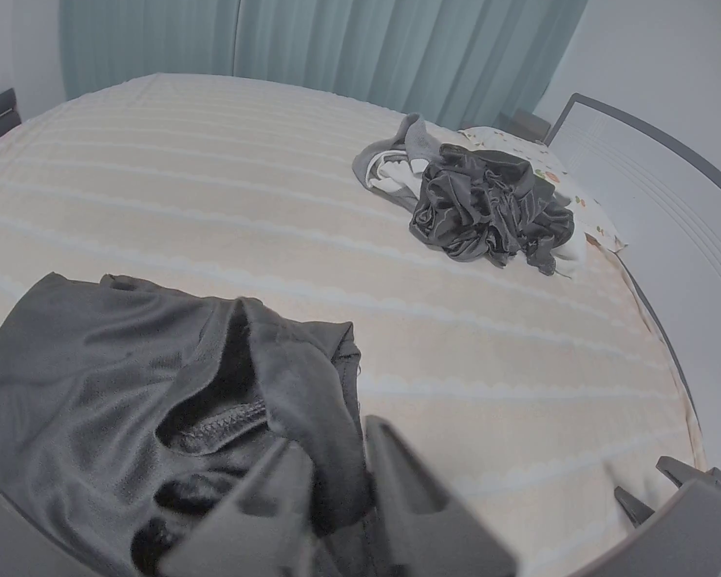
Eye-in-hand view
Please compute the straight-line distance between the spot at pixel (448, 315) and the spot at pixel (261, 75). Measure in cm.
approx 159.0 cm
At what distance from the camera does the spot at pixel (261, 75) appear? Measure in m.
It's 1.078 m away.
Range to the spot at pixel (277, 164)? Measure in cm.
Close to 35.4 cm.
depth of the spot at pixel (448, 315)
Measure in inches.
I'd say 9.8 in.
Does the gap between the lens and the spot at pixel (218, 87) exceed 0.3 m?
Yes
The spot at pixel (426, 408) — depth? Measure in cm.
The depth is 17.9 cm.
